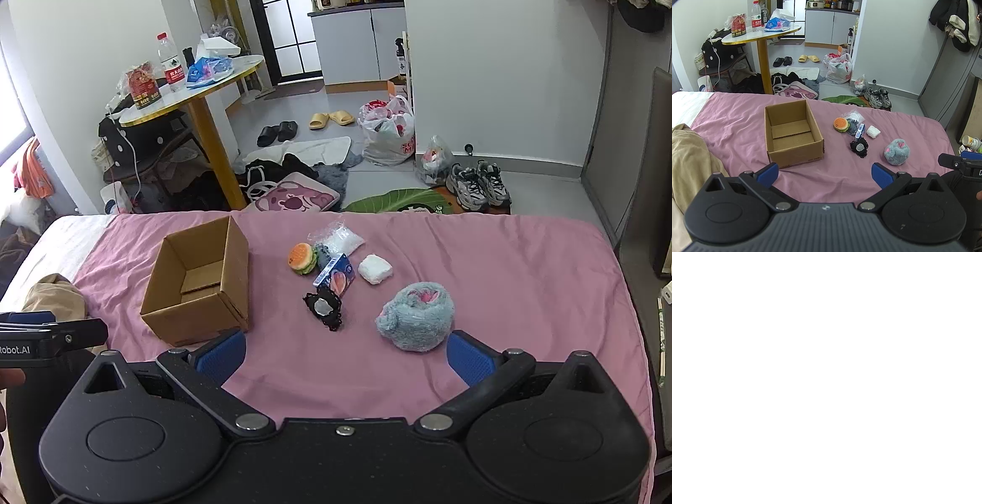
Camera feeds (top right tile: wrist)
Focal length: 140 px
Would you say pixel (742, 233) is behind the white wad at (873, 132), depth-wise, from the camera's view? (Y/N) N.
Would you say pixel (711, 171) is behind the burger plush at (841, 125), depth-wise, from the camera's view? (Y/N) N.
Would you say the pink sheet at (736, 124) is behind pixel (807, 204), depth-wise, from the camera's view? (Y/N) Y.
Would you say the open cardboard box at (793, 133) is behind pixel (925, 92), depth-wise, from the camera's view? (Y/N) N.
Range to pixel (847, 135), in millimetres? 515 millimetres.
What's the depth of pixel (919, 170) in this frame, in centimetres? 42.3 centimetres.
